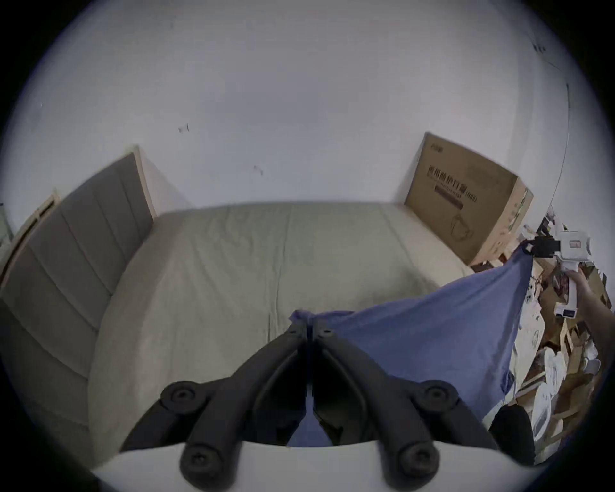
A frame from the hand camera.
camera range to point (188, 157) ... 64.5 cm
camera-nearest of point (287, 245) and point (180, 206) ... point (287, 245)
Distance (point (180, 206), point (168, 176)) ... 17.4 cm
